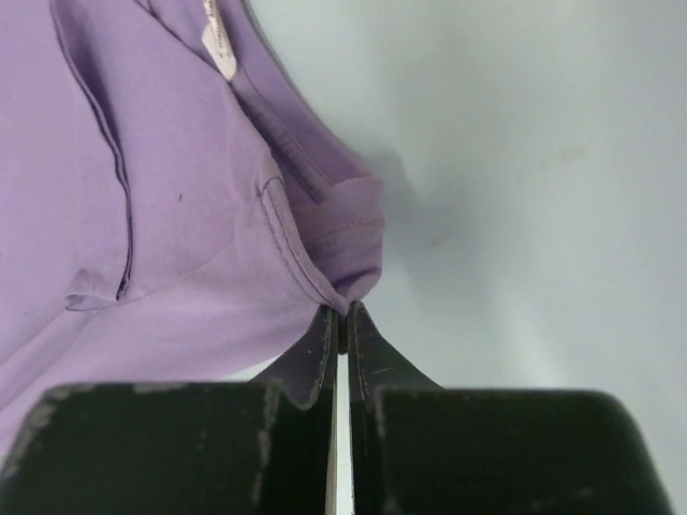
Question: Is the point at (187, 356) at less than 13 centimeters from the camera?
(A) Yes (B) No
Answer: B

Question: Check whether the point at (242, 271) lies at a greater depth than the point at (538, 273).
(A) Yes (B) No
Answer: A

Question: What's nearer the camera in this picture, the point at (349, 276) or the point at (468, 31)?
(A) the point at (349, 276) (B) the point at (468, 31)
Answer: B

